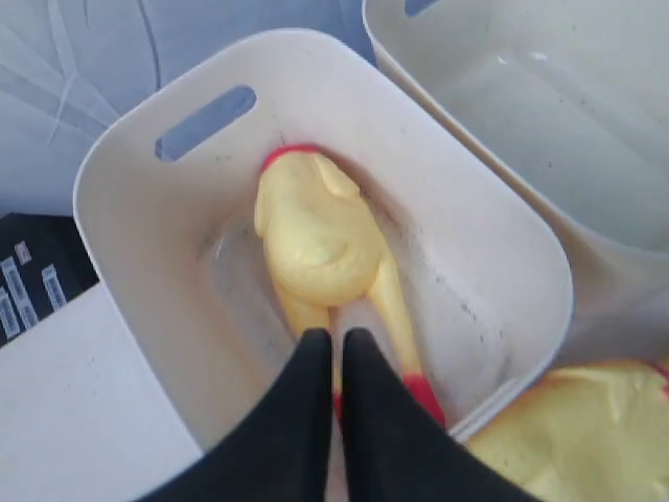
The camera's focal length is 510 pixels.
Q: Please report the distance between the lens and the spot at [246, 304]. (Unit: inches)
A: Roughly 15.3 inches.
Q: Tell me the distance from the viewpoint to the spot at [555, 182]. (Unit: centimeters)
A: Roughly 39.6 centimeters.
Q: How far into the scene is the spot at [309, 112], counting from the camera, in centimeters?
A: Roughly 36.1 centimeters.
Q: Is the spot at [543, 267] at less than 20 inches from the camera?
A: Yep.
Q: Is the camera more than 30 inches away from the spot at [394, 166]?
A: Nope.
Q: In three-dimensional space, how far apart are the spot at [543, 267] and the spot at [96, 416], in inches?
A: Roughly 13.0 inches.
